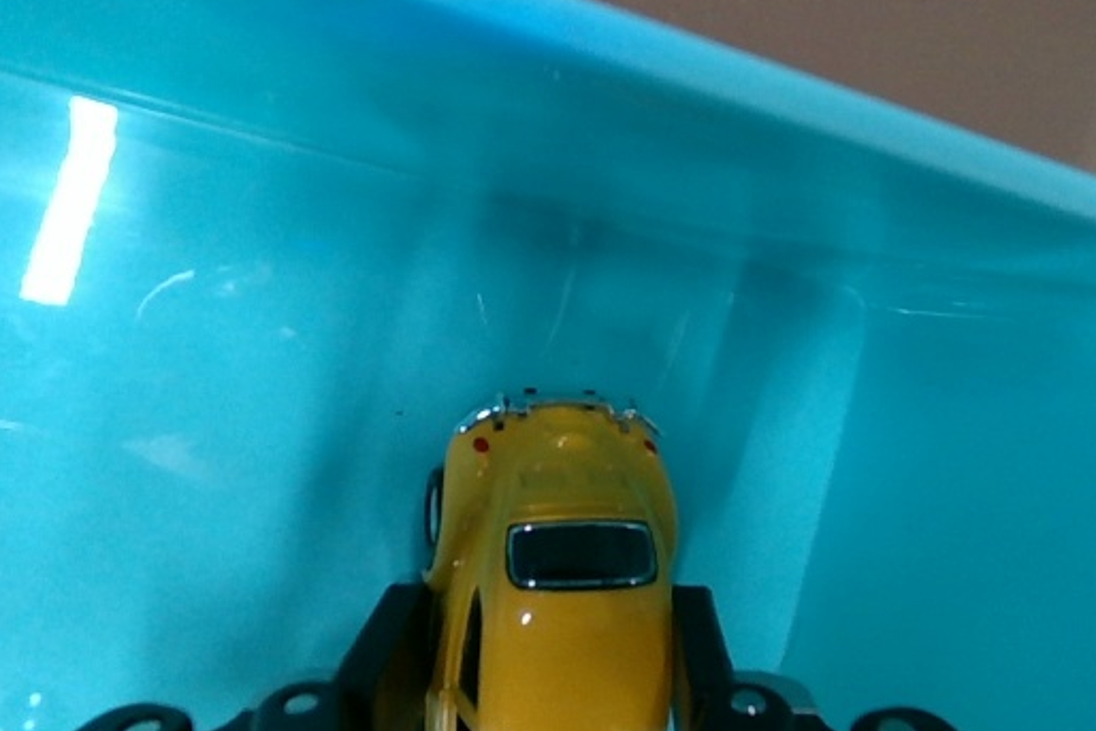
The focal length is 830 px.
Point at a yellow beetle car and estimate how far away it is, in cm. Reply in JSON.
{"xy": [549, 506], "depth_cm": 13.8}
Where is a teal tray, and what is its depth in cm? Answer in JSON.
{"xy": [284, 180], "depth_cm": 14.9}
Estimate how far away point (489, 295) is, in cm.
16.5
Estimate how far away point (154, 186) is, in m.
0.143
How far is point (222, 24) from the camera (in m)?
0.078
